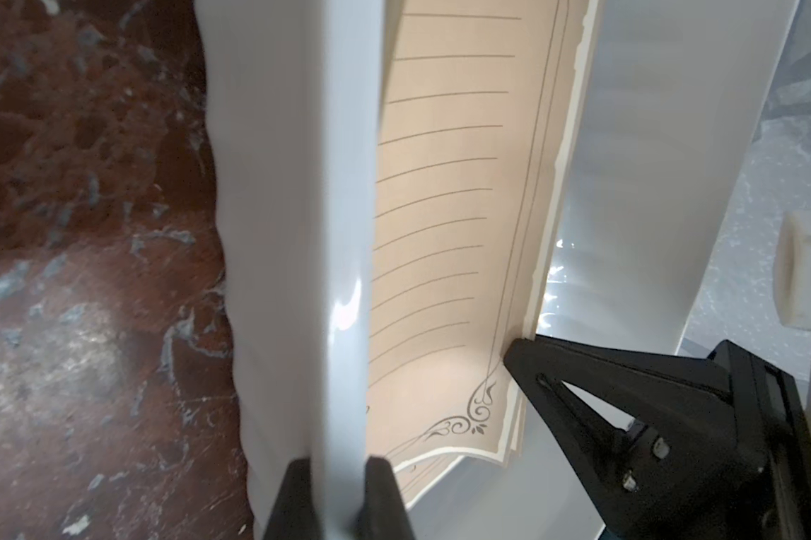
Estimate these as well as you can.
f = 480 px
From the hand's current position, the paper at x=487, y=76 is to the right.
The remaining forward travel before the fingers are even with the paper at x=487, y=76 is 11.4 cm.
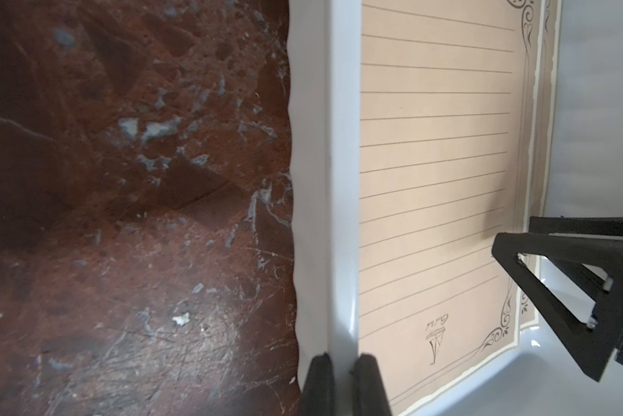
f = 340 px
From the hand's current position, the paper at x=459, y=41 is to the right.
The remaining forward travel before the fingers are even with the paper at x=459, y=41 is 13.9 cm.
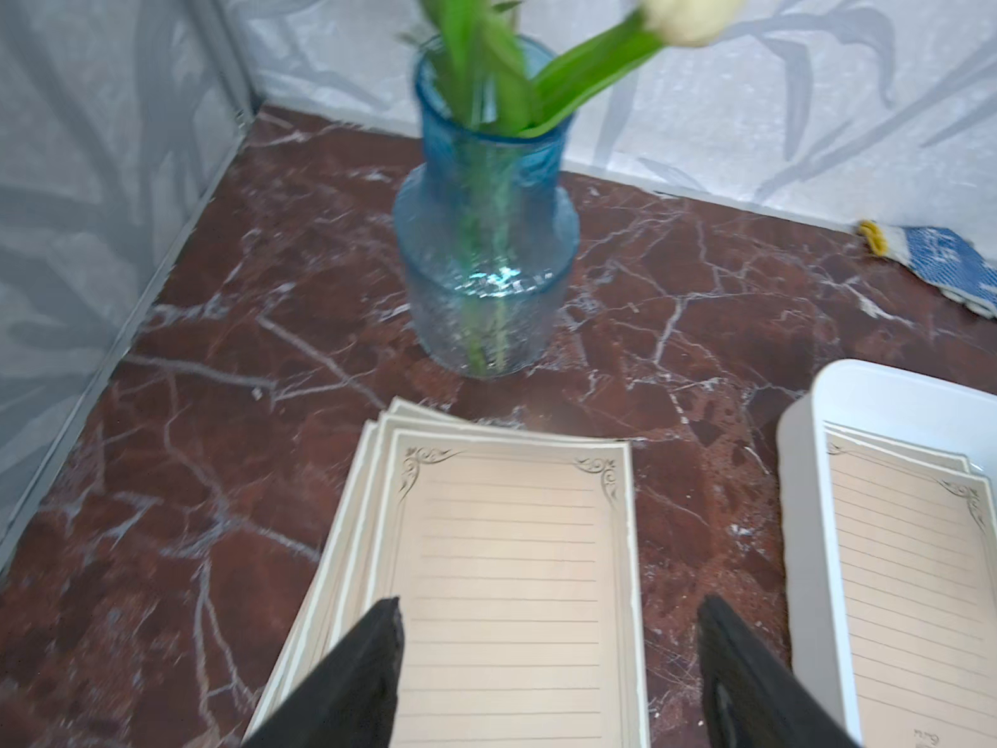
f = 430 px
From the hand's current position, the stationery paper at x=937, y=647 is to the right.
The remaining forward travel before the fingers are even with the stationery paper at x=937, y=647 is 14.1 cm.
